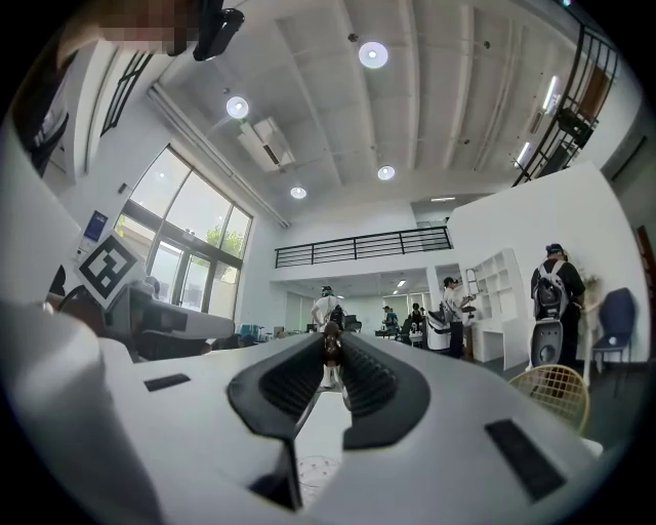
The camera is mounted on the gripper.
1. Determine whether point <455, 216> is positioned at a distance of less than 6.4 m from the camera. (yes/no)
yes
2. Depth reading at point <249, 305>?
4.30 m
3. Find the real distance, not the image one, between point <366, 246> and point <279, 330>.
4.15 m
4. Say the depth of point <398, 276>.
4.56 m
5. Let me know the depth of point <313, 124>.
3.57 m
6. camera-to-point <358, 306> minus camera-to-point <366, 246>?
1.12 m
